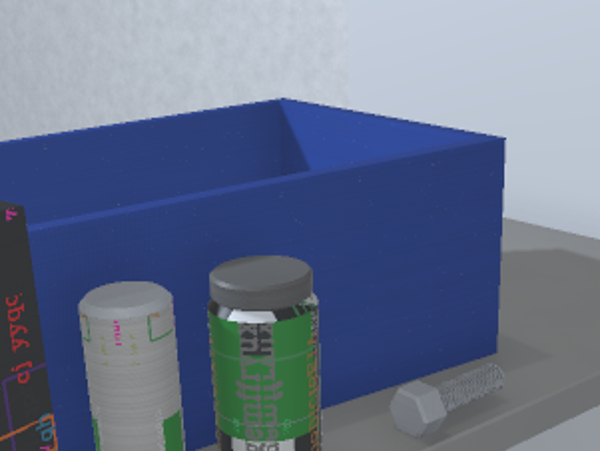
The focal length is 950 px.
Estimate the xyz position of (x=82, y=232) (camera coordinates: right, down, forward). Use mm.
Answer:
(-126, 4, 543)

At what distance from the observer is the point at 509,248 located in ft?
3.33

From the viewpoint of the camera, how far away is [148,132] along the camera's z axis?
34.07 inches

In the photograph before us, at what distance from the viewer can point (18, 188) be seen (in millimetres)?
808

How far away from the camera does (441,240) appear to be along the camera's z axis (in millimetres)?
699

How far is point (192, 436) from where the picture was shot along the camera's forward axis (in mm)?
616

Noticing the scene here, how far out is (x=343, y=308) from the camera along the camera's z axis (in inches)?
26.10

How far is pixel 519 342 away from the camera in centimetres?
77.8

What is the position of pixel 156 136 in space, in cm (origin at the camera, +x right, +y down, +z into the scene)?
(-13.2, -8.2, 87.1)

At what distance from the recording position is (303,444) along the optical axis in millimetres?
555

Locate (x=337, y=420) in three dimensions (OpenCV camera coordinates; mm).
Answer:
(26, 135, 656)

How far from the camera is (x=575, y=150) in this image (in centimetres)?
103.5
